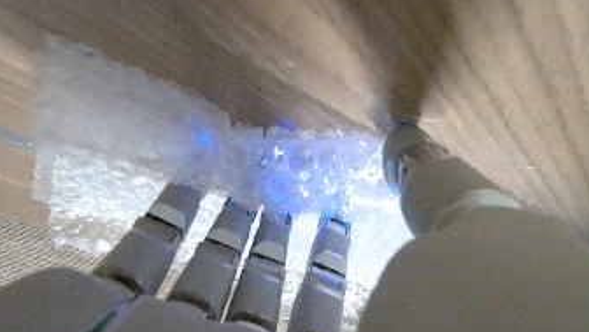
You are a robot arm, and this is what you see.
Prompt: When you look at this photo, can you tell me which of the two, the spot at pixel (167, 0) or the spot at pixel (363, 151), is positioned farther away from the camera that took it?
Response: I'd go with the spot at pixel (363, 151).

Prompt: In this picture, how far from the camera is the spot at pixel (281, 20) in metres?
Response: The depth is 0.096 metres.

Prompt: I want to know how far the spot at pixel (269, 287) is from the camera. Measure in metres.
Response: Its depth is about 0.108 metres.

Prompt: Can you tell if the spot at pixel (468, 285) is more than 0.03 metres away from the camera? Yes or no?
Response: yes

